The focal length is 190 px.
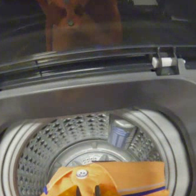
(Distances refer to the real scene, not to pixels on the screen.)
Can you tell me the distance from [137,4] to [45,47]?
0.359 ft

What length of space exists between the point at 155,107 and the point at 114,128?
0.071 m

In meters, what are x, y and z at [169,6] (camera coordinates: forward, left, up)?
(0.161, -0.073, 0.110)

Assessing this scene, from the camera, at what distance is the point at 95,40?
194 millimetres

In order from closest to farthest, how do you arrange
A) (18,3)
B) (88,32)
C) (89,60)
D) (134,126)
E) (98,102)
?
1. (18,3)
2. (88,32)
3. (89,60)
4. (98,102)
5. (134,126)

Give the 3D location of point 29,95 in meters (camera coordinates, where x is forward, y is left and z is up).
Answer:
(0.211, 0.080, 0.005)

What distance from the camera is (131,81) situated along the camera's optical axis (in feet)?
0.705

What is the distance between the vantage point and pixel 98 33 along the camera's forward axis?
187 mm

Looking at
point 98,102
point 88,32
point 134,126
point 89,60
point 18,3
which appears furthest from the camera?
point 134,126

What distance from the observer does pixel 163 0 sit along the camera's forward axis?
15.4 cm

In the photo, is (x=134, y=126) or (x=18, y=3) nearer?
(x=18, y=3)

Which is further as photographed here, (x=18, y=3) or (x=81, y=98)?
(x=81, y=98)

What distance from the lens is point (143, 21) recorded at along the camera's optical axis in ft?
0.585

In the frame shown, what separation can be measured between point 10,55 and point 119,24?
12.6 centimetres

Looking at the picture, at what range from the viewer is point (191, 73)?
0.218 meters

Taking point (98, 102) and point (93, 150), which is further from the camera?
point (93, 150)

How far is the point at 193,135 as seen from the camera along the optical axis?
0.735 ft

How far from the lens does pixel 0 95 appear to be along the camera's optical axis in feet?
0.694

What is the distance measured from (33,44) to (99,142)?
197 mm

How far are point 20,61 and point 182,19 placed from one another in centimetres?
19.0

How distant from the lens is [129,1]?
0.155 meters

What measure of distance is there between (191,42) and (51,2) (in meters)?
0.168

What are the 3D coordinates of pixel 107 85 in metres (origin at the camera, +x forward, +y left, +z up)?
(0.216, -0.011, 0.017)
